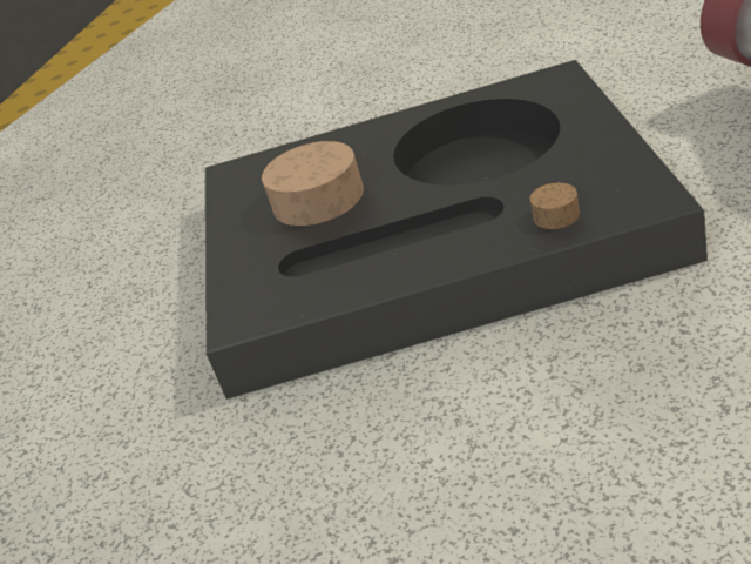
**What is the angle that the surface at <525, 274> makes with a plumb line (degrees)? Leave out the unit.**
0

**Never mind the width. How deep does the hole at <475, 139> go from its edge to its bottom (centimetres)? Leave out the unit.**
1.2

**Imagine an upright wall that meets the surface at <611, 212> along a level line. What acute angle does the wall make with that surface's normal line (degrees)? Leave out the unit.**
0

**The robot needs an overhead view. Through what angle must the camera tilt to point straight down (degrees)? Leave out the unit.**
56

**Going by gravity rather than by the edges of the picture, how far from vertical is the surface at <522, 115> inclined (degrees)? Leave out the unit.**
0

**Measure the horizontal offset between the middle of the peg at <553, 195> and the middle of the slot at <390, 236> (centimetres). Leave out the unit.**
4.6

